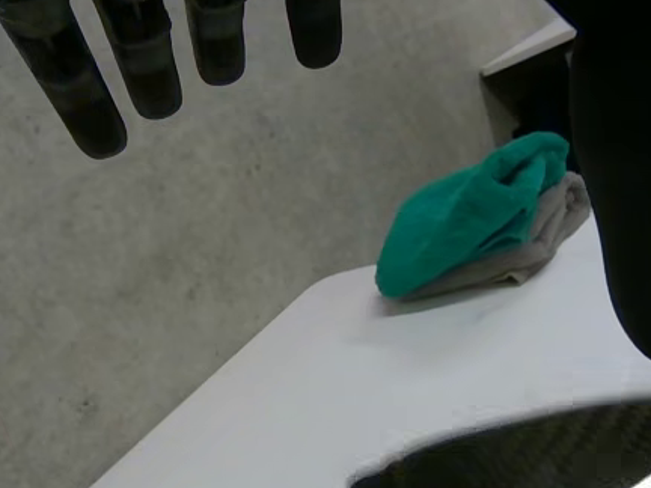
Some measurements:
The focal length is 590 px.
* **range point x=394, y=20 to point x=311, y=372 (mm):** 1008
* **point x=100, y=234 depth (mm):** 718
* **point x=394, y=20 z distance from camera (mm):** 1387
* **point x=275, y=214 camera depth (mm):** 954
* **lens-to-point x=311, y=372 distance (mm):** 635
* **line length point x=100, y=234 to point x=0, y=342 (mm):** 172
